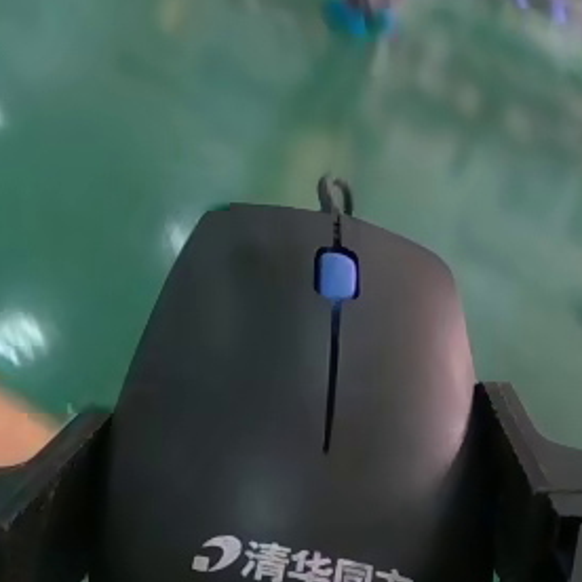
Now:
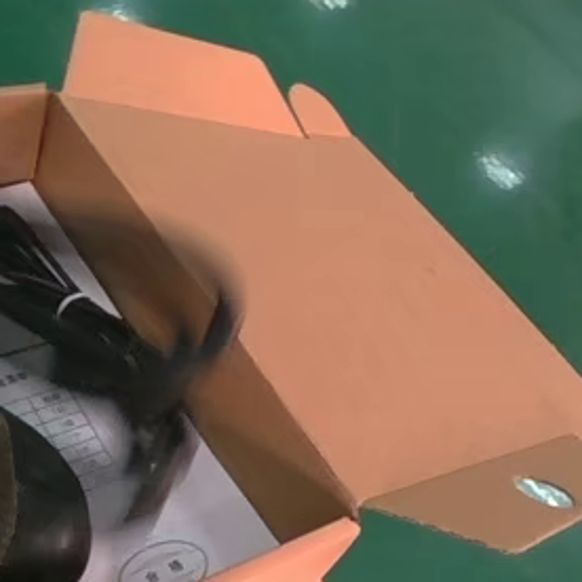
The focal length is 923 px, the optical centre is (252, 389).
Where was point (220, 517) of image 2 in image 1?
out of view
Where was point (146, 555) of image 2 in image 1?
out of view
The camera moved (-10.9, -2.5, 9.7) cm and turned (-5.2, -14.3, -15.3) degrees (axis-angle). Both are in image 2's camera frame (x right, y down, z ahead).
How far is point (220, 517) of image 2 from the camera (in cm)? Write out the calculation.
Same point in image 1: out of view, so can't triangulate
Depth by eye ≈ 37.4 cm
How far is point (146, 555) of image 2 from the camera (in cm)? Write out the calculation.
Same point in image 1: out of view, so can't triangulate
Depth by eye ≈ 35.1 cm
